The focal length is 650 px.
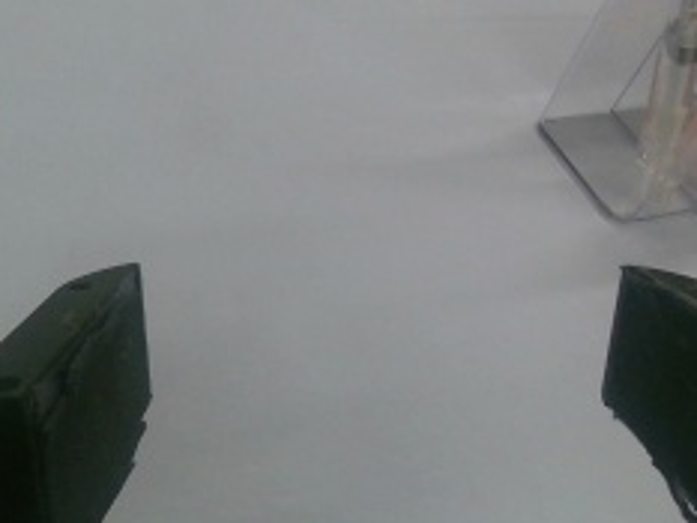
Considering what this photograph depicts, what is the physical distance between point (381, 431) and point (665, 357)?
0.303 ft

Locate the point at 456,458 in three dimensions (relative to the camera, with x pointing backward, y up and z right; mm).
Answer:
(-170, -52, 28)

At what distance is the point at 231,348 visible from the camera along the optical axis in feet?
0.57

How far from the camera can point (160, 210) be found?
200mm

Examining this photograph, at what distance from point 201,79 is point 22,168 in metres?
0.08

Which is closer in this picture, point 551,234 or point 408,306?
point 408,306

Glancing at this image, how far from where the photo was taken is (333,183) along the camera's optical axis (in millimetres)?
225

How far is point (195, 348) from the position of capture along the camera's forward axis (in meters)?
0.17

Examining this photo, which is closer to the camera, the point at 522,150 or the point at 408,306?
the point at 408,306

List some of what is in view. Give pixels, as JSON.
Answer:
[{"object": "thin clear pen", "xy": [677, 40]}]

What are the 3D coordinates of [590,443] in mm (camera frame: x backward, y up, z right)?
(-182, -51, 67)

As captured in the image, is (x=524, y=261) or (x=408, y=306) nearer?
(x=408, y=306)

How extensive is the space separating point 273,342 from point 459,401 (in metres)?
0.05

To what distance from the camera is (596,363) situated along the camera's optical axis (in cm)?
20.1

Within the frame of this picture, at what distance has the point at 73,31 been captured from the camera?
245mm

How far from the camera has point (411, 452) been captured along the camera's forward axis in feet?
0.55

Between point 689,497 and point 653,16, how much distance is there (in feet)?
0.64

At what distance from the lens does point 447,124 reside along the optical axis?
0.856ft
